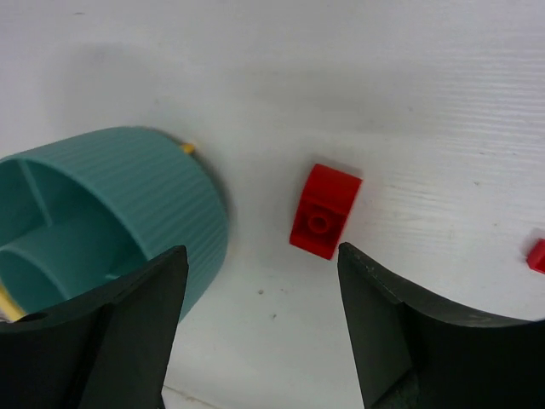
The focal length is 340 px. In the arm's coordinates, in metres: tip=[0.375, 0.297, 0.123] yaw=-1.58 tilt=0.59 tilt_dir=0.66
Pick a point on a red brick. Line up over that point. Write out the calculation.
Red brick: at (324, 210)
Going straight down, the gripper lands at: (309, 195)
Gap right in the picture: about 0.010 m
Gap up in the picture: about -0.010 m
Picture right, in the arm's axes = (cos(yaw), sin(yaw)) = (cos(-1.58), sin(-1.58)) = (-0.009, -1.000)
Picture up, in the arm's axes = (-sin(yaw), cos(yaw)) = (1.000, -0.009)
Move = gap right * picture right + gap up * picture up = 0.010 * (-0.009, -1.000) + (-0.010) * (1.000, -0.009) = (-0.010, -0.010) m
Goal = tip + move = (0.375, 0.297) + (-0.010, -0.010) = (0.365, 0.287) m
Distance to move = sqrt((-0.010)^2 + (-0.010)^2) = 0.014 m
Already lined up (within 0.02 m)? 0.014 < 0.02, so yes
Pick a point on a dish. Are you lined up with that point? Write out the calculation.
Dish: at (128, 200)
Going straight down, the gripper lands at: (309, 195)
Gap right in the picture: about -0.078 m
Gap up in the picture: about 0.011 m
Picture right, in the arm's axes = (cos(yaw), sin(yaw)) = (cos(-1.58), sin(-1.58)) = (-0.009, -1.000)
Picture up, in the arm's axes = (-sin(yaw), cos(yaw)) = (1.000, -0.009)
Move = gap right * picture right + gap up * picture up = -0.078 * (-0.009, -1.000) + 0.011 * (1.000, -0.009) = (0.012, 0.078) m
Goal = tip + move = (0.375, 0.297) + (0.012, 0.078) = (0.387, 0.375) m
Distance to move = sqrt(0.012^2 + 0.078^2) = 0.079 m
Lined up (within 0.02 m)? 0.079 >= 0.02, so no
